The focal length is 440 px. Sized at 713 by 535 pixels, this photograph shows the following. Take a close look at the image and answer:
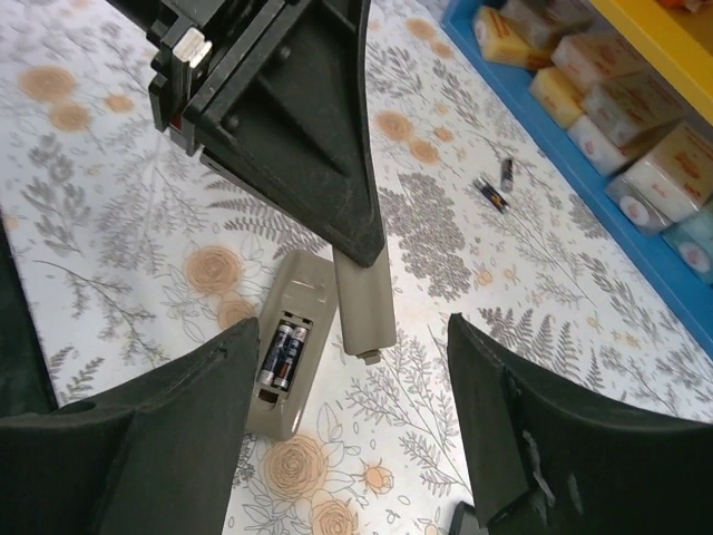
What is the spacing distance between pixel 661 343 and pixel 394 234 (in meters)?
0.27

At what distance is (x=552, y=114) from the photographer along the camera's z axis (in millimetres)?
497

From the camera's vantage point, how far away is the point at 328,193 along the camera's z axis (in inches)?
6.29

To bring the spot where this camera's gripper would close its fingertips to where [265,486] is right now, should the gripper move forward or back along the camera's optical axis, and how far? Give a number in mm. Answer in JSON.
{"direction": "forward", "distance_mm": 115}

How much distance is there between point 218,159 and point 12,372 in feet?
0.69

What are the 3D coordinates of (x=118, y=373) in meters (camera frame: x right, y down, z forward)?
(-0.148, 0.063, 0.270)

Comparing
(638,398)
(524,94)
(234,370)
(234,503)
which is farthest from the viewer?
(524,94)

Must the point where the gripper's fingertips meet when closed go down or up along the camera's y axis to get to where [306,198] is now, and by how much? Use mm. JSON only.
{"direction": "up", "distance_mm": 45}

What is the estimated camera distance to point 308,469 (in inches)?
10.83

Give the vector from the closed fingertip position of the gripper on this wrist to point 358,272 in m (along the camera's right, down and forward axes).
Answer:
(0.002, -0.019, 0.026)

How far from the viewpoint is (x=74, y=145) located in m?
0.33

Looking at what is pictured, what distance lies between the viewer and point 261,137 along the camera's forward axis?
0.477 feet

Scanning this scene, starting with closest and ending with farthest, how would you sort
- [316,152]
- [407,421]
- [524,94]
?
[316,152]
[407,421]
[524,94]

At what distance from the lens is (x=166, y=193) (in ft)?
1.10

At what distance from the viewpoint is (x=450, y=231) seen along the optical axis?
396 mm

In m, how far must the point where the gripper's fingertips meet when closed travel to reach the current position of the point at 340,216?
0.04

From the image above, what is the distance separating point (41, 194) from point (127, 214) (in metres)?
0.06

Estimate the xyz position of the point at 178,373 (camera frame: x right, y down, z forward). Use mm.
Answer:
(-39, 22, 95)

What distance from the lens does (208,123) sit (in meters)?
0.13

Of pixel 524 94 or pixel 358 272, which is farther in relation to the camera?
pixel 524 94

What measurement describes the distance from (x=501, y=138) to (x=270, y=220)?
282 millimetres

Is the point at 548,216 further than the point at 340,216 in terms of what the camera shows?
Yes

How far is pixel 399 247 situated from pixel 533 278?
0.426 feet

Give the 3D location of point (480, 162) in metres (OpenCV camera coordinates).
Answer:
(0.128, -0.114, 0.450)

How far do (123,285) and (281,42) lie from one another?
0.738ft

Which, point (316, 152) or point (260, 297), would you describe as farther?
point (260, 297)

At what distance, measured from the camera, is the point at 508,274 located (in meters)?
0.39
